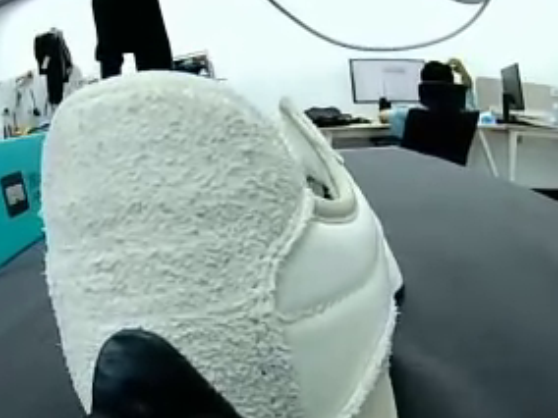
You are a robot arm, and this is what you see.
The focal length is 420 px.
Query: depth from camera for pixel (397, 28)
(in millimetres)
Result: That's 3075 mm.
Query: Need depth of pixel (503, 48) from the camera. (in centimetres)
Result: 312.5 cm, roughly.
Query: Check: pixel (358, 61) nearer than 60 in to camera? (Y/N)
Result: N
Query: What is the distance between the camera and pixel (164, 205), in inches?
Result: Depth: 2.8 in.
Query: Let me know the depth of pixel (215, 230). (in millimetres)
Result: The depth is 70 mm.
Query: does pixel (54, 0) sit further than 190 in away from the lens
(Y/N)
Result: N
